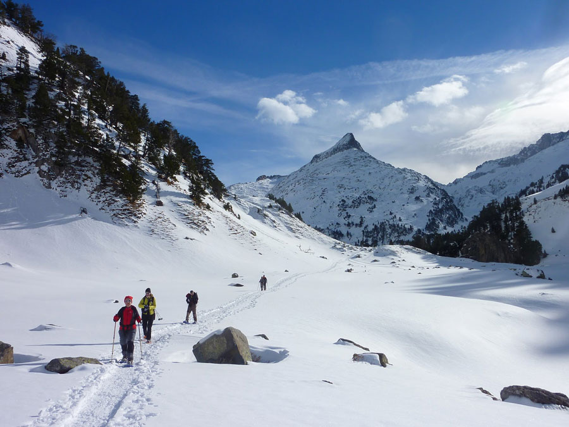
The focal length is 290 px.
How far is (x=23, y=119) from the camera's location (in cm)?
4538

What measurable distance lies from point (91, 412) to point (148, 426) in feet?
5.57

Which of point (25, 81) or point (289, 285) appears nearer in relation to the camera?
point (289, 285)

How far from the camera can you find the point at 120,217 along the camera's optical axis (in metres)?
44.5

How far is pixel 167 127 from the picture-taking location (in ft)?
243

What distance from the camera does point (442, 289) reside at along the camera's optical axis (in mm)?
37125

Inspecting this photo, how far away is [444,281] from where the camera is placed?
4450 centimetres

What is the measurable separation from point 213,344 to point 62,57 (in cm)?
8445

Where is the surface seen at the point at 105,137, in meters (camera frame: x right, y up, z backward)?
(-33.23, 14.06, -54.38)

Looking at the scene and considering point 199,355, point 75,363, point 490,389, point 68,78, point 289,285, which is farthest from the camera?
point 68,78

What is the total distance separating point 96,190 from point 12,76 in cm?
2466

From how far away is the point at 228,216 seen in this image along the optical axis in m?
65.9

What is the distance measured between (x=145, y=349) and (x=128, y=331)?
2.05 m

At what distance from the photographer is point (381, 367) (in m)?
11.2

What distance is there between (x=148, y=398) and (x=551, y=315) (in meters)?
30.6

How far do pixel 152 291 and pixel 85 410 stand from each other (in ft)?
74.8

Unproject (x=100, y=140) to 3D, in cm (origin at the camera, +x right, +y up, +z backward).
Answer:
(-3254, 1299, -5197)

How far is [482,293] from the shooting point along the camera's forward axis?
32.2m

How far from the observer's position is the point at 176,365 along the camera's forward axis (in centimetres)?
885

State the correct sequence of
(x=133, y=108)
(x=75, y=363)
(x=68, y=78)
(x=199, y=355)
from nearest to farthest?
(x=75, y=363) < (x=199, y=355) < (x=68, y=78) < (x=133, y=108)

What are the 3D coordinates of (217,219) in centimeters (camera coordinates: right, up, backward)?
(-1398, -132, -6147)

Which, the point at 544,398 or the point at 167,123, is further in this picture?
the point at 167,123

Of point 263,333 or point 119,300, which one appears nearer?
point 263,333
